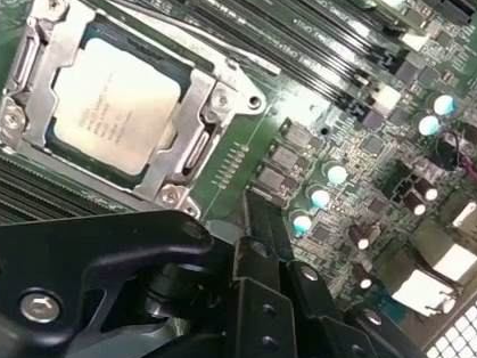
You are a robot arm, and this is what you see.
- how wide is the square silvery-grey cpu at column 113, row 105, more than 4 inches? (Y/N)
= N
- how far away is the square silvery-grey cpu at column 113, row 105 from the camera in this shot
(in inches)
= 7.0
